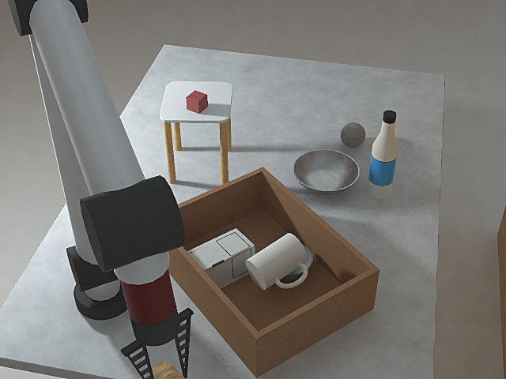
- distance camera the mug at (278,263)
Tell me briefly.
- Roughly 151 cm.
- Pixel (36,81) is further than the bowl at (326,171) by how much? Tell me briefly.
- 151 cm.
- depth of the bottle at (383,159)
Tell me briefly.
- It's 174 cm away.
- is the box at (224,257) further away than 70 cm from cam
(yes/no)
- yes
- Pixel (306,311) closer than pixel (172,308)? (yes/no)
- no
